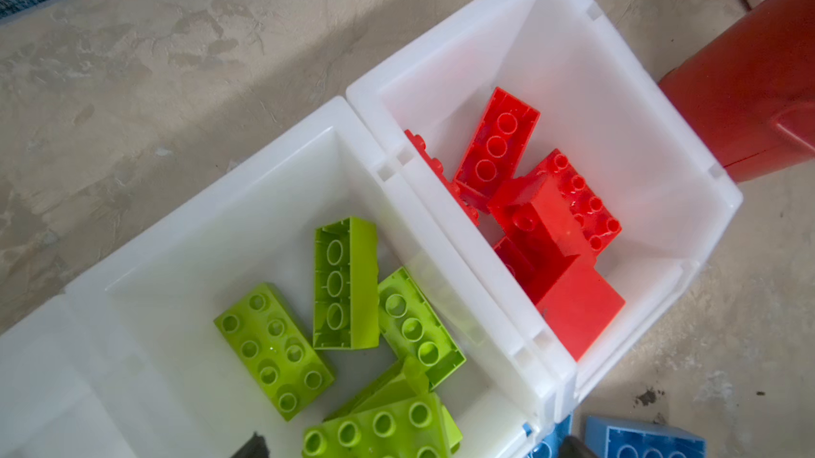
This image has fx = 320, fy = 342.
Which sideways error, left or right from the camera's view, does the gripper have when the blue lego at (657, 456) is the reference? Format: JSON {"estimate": "left"}
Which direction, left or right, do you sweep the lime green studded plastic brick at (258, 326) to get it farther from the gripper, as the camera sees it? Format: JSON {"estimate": "left"}
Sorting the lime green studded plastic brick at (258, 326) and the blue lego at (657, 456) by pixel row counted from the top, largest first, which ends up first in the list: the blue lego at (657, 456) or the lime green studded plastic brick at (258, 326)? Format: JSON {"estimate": "the blue lego"}
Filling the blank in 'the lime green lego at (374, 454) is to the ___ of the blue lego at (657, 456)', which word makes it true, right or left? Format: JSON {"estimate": "left"}
